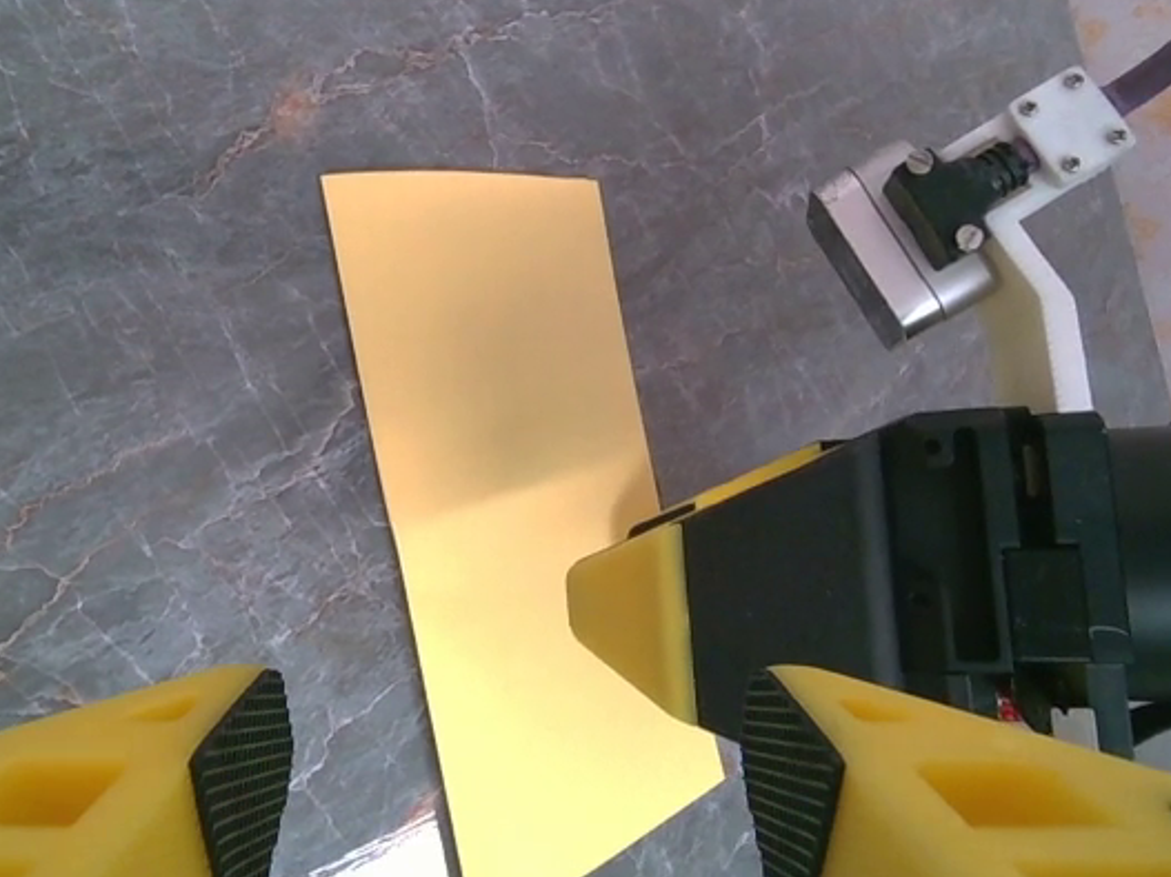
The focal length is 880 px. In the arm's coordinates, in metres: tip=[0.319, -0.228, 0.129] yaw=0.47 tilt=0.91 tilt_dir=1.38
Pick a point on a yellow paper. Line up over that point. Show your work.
Yellow paper: pixel (478, 274)
Spot straight below the gripper: (183, 644)
Gap right in the picture ≈ 0.074 m
Gap up in the picture ≈ 0.098 m
Picture right, in the arm's axes = (cos(yaw), sin(yaw)) = (cos(0.47), sin(0.47)) = (0.892, 0.453)
Picture up, in the arm's axes = (-sin(yaw), cos(yaw)) = (-0.453, 0.892)
Move = gap right × picture right + gap up × picture up = 0.074 × (0.892, 0.453) + 0.098 × (-0.453, 0.892) = (0.022, 0.121) m
Target = tip + move = (0.319, -0.228) + (0.022, 0.121) = (0.341, -0.107) m
Distance to move = √(0.022² + 0.121²) = 0.123 m
Already lined up (within 0.02 m)? 0.123 ≥ 0.02, so no
